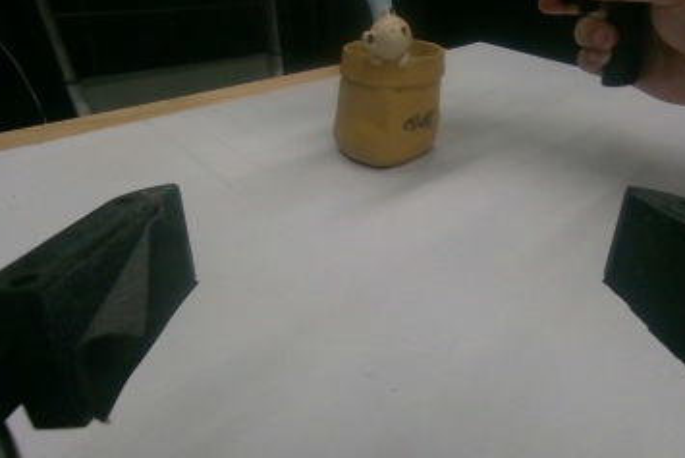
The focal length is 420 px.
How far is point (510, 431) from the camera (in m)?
0.21
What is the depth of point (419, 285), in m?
0.29
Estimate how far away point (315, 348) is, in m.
0.24
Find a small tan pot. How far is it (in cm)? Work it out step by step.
Pixel: (388, 111)
Endpoints: (383, 167), (391, 65)
Size in pixels = √((391 - 383)² + (167 - 65)²) = 102 px
Real size ≈ 9.5 cm
Distance from the camera = focal length · real size / size in pixels = 420 · 9.5 / 102 = 39.1 cm
